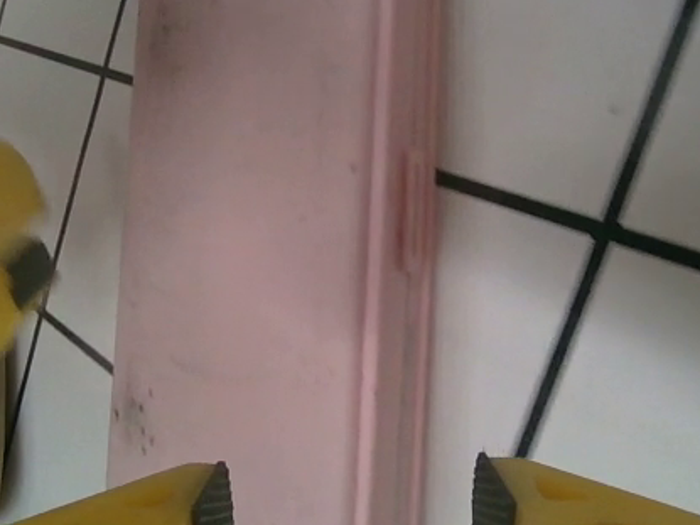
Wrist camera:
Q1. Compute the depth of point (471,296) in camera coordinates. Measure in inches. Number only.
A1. 6.2

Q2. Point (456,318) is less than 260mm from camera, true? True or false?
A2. True.

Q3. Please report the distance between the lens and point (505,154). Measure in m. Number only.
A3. 0.154

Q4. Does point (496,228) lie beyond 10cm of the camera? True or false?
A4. True.

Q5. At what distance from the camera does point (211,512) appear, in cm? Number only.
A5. 8.8

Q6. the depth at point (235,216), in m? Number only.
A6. 0.163

